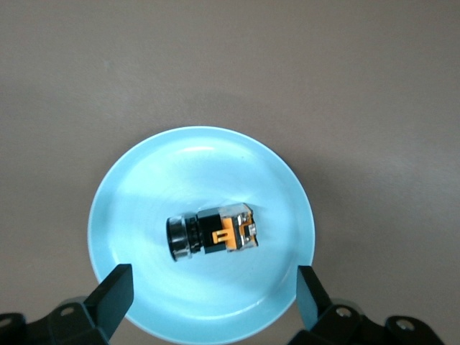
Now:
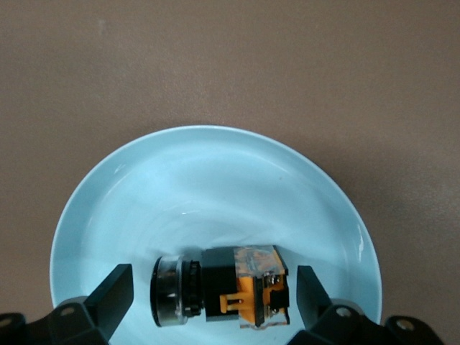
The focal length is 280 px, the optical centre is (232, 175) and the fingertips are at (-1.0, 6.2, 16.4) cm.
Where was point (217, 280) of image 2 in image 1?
[209, 224]
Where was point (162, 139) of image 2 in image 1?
[158, 140]
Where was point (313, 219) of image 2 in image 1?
[267, 183]
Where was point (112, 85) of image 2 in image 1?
[118, 106]
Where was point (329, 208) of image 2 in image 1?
[277, 174]
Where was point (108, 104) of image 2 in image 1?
[116, 119]
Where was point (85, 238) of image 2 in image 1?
[110, 212]
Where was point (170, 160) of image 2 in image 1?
[166, 154]
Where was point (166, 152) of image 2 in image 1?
[162, 148]
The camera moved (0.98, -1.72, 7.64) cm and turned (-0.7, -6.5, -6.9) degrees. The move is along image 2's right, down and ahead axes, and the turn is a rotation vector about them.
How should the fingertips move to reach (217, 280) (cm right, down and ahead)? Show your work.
In image 1: (209, 224)
Lens distortion: small
Corrected for the turn = (209, 224) rotated by (0.7, 6.5, 6.9) degrees = (235, 219)
Parallax in y = 219 - 280 = -61 px
Pixels from centre = 219 - 175 = 44 px
Depth = (focal length × move down - pixels from centre × move ahead) / parallax = (280 × (-1.72) - 44 × 7.64) / (-61) = (-481.6 - 336.16) / (-61) = -817.76 / (-61) = 13.4 cm
Right of the camera = (x - centre x) × depth / focal length = (217 - 232) × 13.4 / 280 = -0.7 cm
Down from the camera = (y - centre y) × depth / focal length = (280 - 175) × 13.4 / 280 = 5.0 cm
Offset = (right, down, depth) - fingertips = (-0.7, 5.0, 13.4) - (-1.0, 6.2, 16.4) = (0.3, -1.2, -3.0) cm
Is that point where the fingertips would close? maybe
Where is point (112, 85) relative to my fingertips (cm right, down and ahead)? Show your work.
In image 1: (118, 106)
Lens distortion: small
Corrected for the turn = (118, 106) rotated by (0.7, 6.5, 6.9) degrees = (162, 94)
Parallax in x = 162 - 112 = 50 px
Pixels from centre = 162 - 232 = -70 px
Depth = (focal length × move right - pixels from centre × move ahead) / parallax = (280 × 0.98 - (-70) × 7.64) / 50 = (274.4 - (-534.8)) / 50 = 809.2 / 50 = 16.2 cm
Right of the camera = (x - centre x) × depth / focal length = (112 - 232) × 16.2 / 280 = -6.9 cm
Down from the camera = (y - centre y) × depth / focal length = (85 - 175) × 16.2 / 280 = -5.2 cm
Offset = (right, down, depth) - fingertips = (-6.9, -5.2, 16.2) - (-1.0, 6.2, 16.4) = (-5.9, -11.4, -0.2) cm
Is that point where the fingertips would close? no
